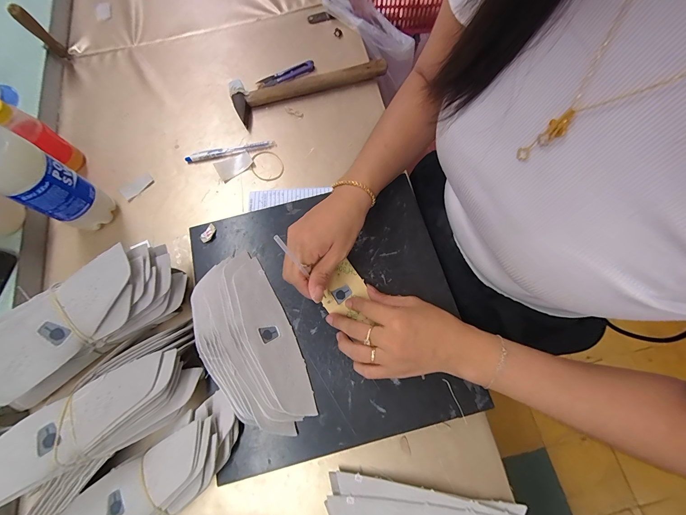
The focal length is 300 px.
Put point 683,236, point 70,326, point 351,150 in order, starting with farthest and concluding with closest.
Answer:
point 351,150 → point 70,326 → point 683,236

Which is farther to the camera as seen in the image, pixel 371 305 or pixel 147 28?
pixel 147 28

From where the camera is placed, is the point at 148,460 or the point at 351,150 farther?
the point at 351,150

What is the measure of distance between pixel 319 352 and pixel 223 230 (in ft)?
0.66

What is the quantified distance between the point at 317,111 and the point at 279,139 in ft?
0.25

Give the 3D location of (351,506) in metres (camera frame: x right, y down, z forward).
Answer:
(0.008, 0.253, 0.305)

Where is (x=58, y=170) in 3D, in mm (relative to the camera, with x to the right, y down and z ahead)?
(-335, -102, 353)

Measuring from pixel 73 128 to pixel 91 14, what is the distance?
0.904 ft

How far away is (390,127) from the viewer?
361 millimetres

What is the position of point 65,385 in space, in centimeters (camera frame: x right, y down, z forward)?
(-33.9, 15.6, 36.7)

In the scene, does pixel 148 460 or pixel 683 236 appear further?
pixel 148 460

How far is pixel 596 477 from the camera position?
0.90 meters

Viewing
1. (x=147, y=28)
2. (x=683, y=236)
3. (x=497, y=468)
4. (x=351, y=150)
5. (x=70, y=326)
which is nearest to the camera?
(x=683, y=236)

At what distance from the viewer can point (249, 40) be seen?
548 millimetres

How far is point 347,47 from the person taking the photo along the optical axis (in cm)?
53.3

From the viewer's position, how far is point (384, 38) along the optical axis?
0.55 meters

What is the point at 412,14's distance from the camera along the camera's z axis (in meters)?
0.97

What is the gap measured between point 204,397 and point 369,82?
506 millimetres

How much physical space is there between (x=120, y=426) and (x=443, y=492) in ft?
1.07

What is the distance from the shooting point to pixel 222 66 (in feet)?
1.71

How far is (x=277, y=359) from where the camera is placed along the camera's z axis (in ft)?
1.07

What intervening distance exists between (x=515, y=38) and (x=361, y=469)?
407mm

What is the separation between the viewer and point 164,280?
1.116 ft
